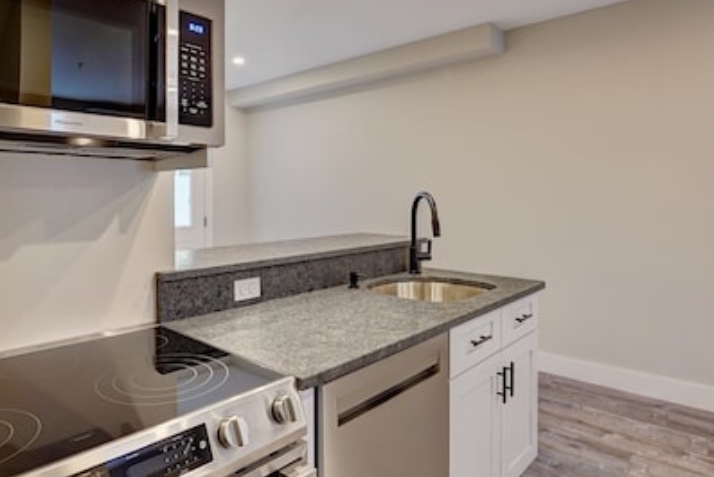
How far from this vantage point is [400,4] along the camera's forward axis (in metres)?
3.27

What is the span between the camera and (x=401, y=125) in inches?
177

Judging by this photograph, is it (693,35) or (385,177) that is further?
(385,177)

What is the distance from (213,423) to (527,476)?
6.58 ft

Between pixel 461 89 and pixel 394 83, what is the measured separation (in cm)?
68

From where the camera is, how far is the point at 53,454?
80cm

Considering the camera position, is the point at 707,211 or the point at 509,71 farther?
the point at 509,71

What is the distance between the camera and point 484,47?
3.70 meters

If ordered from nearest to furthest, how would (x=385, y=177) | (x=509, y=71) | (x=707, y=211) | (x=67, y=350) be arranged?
(x=67, y=350), (x=707, y=211), (x=509, y=71), (x=385, y=177)

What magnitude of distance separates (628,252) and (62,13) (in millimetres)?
3557

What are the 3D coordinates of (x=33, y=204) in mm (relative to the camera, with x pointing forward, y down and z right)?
(1269, -94, -895)

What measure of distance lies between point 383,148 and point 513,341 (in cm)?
279

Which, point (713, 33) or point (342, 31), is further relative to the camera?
point (342, 31)

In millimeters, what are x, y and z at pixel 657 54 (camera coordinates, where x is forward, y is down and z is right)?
(3300, -1183, 1883)

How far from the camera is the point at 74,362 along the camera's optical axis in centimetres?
121

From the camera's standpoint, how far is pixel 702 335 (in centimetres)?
334

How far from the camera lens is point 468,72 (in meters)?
4.06

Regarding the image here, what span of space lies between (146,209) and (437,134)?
3.18 meters

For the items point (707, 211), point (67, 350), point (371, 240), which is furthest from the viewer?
point (707, 211)

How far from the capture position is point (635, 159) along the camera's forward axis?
344 centimetres

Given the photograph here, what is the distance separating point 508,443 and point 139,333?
157 centimetres

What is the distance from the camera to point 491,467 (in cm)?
210

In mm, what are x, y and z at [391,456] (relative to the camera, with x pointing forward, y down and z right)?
(1470, 597, 83)
